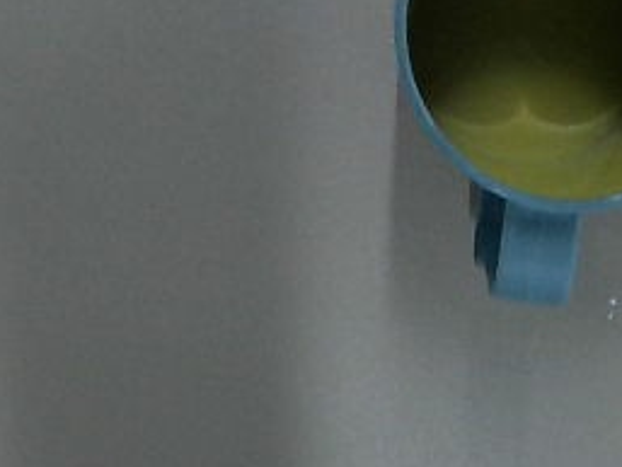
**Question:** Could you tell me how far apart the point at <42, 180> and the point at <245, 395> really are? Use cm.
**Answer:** 9.4 cm

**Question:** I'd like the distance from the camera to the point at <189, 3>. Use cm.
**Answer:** 35.0 cm

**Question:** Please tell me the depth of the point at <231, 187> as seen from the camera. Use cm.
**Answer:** 35.5 cm

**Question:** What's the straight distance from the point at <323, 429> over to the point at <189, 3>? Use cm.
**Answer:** 14.1 cm

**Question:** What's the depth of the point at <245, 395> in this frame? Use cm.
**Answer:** 36.2 cm

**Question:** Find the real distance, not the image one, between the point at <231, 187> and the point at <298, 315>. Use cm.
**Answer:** 4.6 cm

